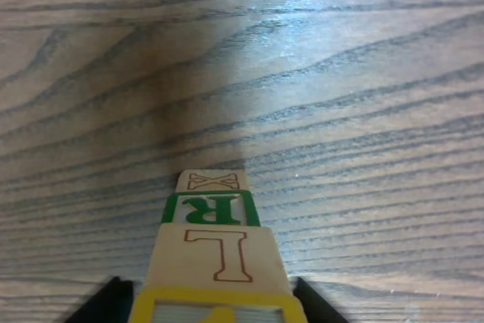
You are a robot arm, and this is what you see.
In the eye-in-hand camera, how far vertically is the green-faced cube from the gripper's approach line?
2.0cm up

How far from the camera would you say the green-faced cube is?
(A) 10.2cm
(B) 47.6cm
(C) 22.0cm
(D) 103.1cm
A

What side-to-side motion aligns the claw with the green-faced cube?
0.7cm to the right

